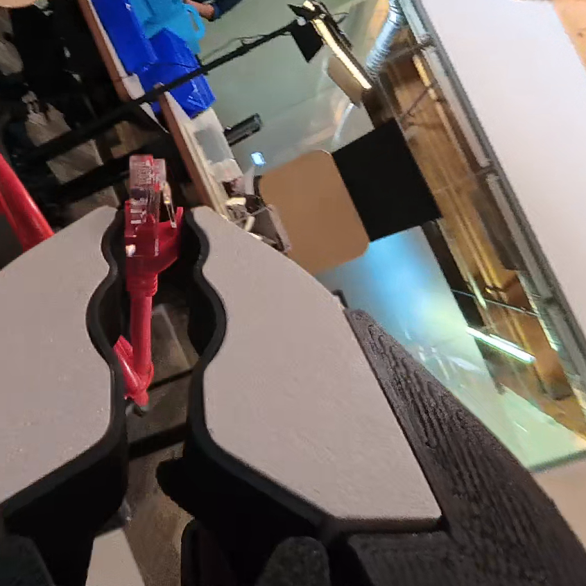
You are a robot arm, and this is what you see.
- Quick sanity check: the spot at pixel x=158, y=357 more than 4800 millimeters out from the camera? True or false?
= False
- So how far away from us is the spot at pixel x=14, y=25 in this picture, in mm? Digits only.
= 1956
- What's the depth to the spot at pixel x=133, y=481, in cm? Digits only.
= 242.6
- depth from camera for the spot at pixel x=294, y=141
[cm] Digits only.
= 393.9
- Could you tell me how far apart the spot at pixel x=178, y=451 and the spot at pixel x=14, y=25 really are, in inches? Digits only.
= 84.1
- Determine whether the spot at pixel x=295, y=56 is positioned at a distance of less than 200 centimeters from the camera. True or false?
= False
